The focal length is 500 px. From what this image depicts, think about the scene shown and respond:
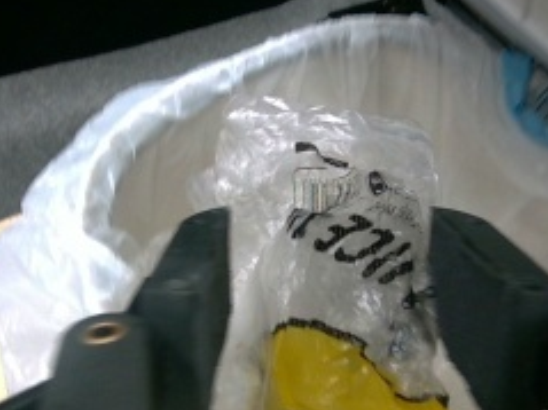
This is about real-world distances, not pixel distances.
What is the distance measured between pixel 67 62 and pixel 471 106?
1.331 meters

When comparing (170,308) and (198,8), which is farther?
(198,8)

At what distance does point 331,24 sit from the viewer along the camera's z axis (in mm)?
232

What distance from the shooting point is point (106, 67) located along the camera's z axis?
53.46 inches

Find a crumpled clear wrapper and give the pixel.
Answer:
[351, 248]

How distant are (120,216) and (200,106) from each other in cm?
5.5

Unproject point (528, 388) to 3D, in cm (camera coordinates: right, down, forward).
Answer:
(3.9, 2.8, 7.5)

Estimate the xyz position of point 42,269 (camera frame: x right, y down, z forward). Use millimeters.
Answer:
(-73, 20, 158)

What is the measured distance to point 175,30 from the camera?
1361 millimetres

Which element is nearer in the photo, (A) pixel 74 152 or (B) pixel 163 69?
(A) pixel 74 152

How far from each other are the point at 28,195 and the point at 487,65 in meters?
0.201

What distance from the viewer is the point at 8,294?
16.6 centimetres

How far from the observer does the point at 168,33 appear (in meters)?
1.354

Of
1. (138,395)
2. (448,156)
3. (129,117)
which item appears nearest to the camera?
(138,395)

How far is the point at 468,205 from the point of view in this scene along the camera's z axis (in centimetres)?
23.8

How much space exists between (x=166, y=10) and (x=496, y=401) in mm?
1347

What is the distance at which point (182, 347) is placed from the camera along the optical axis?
73 millimetres

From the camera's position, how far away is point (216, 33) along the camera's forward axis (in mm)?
1466
